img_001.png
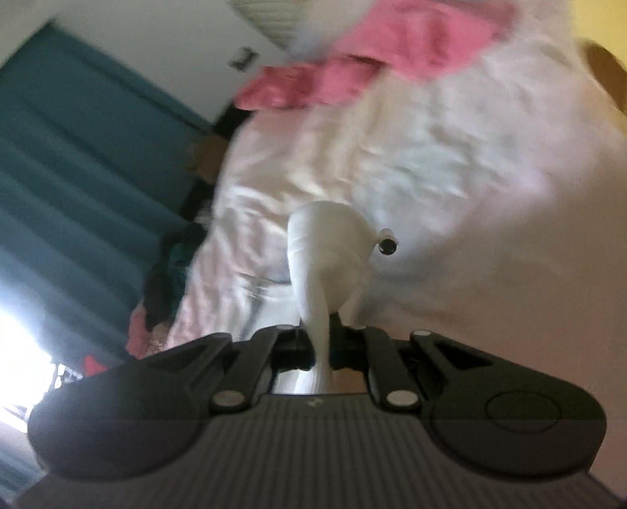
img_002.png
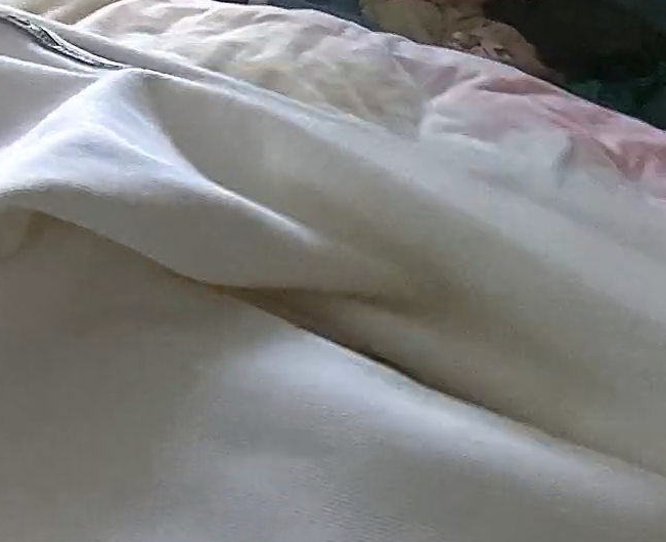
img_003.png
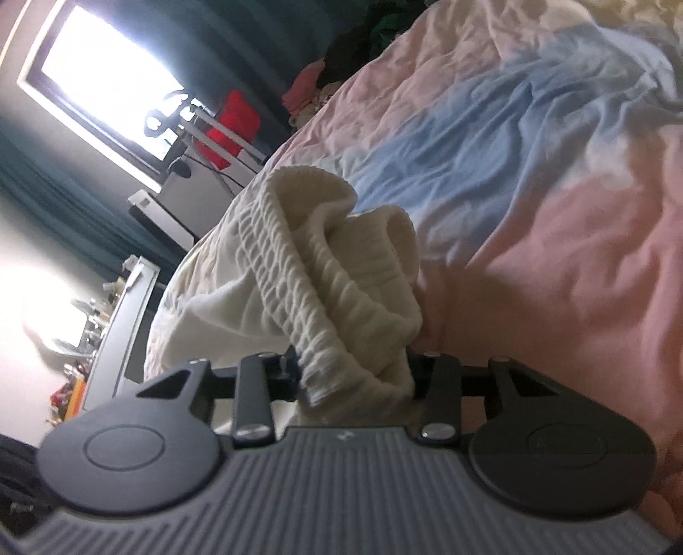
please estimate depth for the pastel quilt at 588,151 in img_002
0.508 m
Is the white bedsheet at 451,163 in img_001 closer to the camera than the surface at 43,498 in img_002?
No
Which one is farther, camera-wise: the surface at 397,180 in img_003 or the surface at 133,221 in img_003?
The surface at 133,221 in img_003
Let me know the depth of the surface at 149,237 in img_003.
1.775 m
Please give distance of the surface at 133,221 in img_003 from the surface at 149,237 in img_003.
0.155 m
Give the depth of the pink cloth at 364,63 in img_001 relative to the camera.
0.509 m
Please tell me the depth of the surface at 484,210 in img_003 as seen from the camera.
0.202 m
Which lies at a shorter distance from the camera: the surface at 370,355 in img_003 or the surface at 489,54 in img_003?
The surface at 370,355 in img_003
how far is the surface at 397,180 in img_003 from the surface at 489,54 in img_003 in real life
0.237 m
